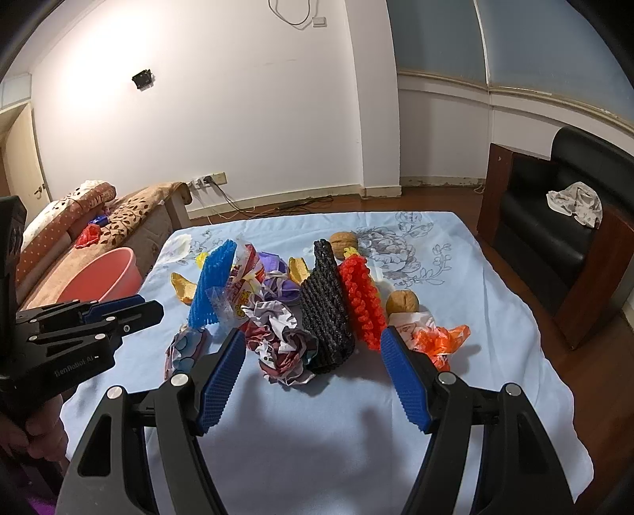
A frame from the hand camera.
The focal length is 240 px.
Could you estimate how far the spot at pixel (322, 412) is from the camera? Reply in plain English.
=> The camera is separated from the spot at pixel (322, 412) by 16.8 centimetres.
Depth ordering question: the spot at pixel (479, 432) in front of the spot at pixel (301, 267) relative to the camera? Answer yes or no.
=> Yes
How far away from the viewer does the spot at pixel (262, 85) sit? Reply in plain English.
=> In camera coordinates, the spot at pixel (262, 85) has a depth of 125.7 centimetres.
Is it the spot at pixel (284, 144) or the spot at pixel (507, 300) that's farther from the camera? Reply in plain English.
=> Given the spot at pixel (284, 144) and the spot at pixel (507, 300), the farther one from the lens is the spot at pixel (284, 144).
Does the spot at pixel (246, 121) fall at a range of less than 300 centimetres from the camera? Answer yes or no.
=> Yes
